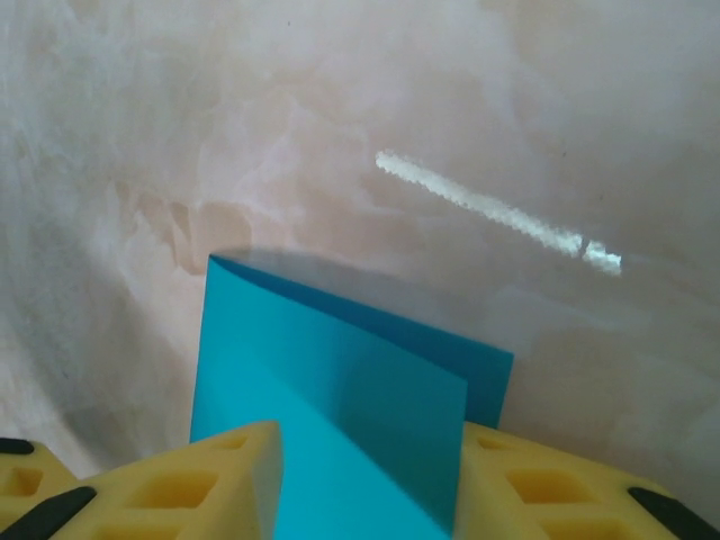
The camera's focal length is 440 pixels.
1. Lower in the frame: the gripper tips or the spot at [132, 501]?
In the frame, the spot at [132, 501] appears lower than the gripper tips.
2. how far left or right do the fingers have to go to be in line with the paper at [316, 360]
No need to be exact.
The lateral shift required before the jaws line up with the paper at [316, 360] is 1cm left.
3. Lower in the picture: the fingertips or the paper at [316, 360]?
The fingertips are lower in the picture.
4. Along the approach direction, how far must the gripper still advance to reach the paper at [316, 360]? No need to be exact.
Along the gripper's pointing direction, the paper at [316, 360] lies ahead of the fingertips by 2cm.
